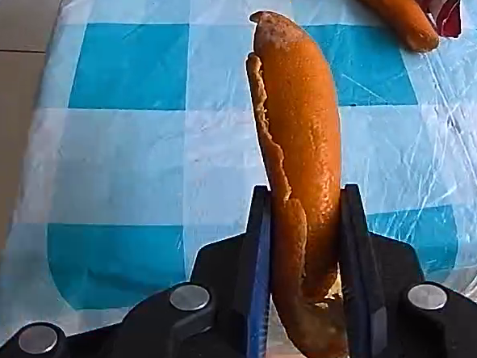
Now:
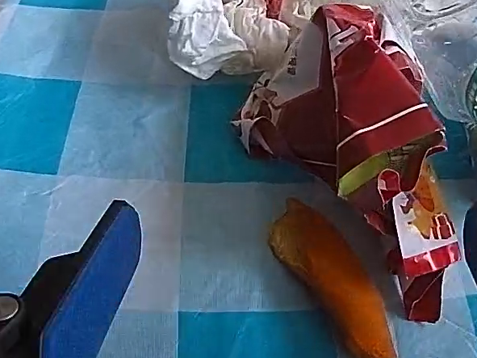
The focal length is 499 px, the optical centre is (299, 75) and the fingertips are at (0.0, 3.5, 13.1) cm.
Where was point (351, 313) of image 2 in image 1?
[408, 15]
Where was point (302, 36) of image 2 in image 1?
out of view
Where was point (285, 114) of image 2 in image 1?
out of view
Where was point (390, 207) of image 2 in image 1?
out of view
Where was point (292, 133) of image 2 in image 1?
out of view
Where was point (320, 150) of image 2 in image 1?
out of view
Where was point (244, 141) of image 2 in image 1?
out of view
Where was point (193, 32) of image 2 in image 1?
out of view
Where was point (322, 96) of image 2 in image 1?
out of view
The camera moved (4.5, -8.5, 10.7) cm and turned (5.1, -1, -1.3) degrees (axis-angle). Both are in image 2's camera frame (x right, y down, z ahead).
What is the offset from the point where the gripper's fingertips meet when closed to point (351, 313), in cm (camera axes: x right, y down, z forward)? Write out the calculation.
Same point in image 1: (408, 15)
Lens distortion: too large to triangulate
Depth by eye ≈ 14.8 cm
Right of the camera ≈ 1.7 cm
Down from the camera ≈ 7.7 cm
Offset = (right, down, depth) − fingertips = (1.7, 7.7, 14.8) − (0.0, 3.5, 13.1) = (1.7, 4.2, 1.7) cm
Is that point where the fingertips would close? no
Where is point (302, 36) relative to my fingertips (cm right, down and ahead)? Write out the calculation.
Same point in image 1: out of view, so can't triangulate
Depth by eye ≈ 20.1 cm
Right of the camera = (x − centre x) × depth ÷ focal length = (302 − 299) × 20.1 ÷ 499 = 0.1 cm
Down from the camera = (y − centre y) × depth ÷ focal length = (36 − 75) × 20.1 ÷ 499 = -1.6 cm
Offset = (right, down, depth) − fingertips = (0.1, -1.6, 20.1) − (0.0, 3.5, 13.1) = (0.1, -5.1, 7.0) cm
Is that point where the fingertips would close? no
